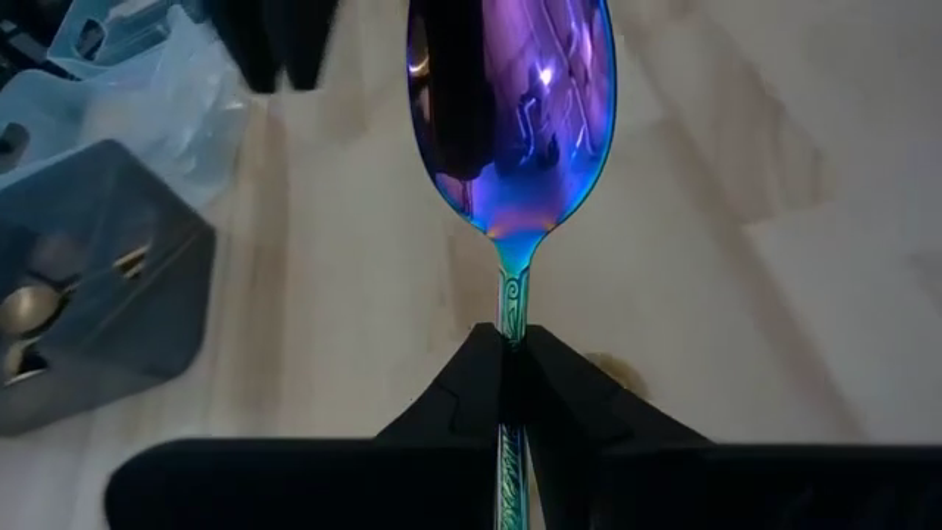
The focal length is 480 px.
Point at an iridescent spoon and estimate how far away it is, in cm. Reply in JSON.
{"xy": [511, 58], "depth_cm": 9.4}
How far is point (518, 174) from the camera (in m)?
0.100
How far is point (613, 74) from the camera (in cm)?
9.4
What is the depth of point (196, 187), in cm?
37.0
